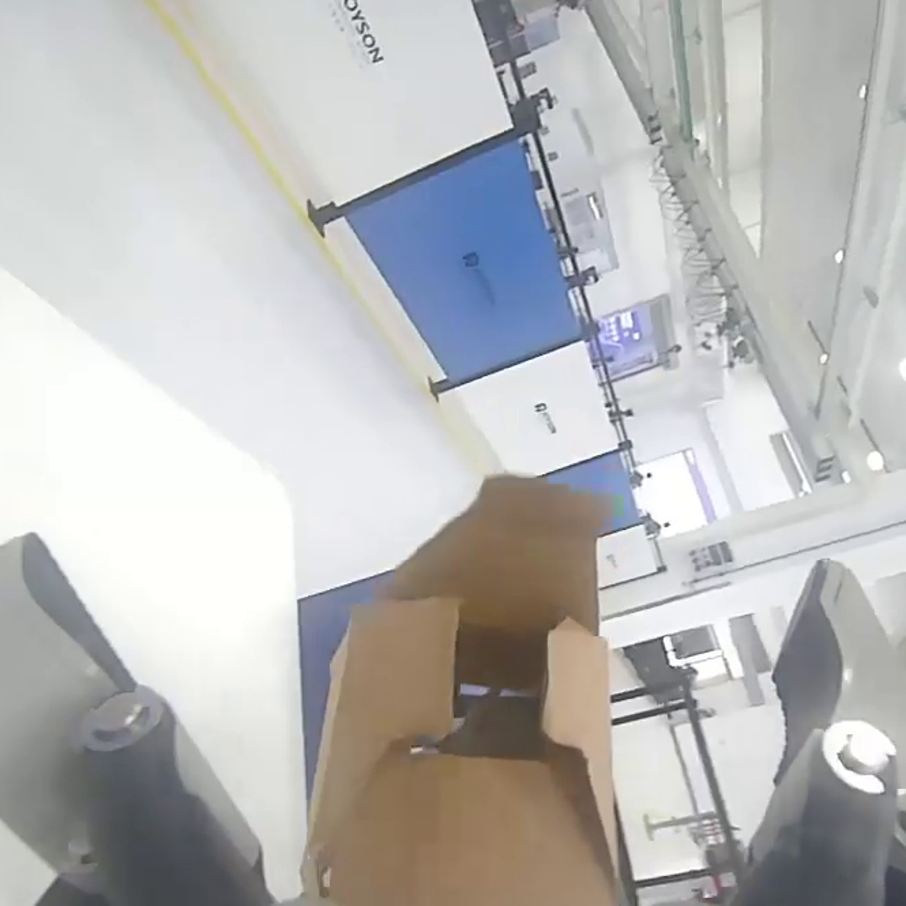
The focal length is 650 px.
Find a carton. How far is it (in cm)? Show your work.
Location: (462, 775)
Edge pixels: (326, 715), (608, 708)
Size in pixels = √((608 - 326)² + (715 - 708)²) = 282 px
Actual size ≈ 8.1 cm
Distance = focal length × actual size / size in pixels = 650 × 8.1 / 282 = 18.7 cm
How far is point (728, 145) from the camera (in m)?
5.820
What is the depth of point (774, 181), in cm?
569.9
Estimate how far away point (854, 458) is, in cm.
634.9
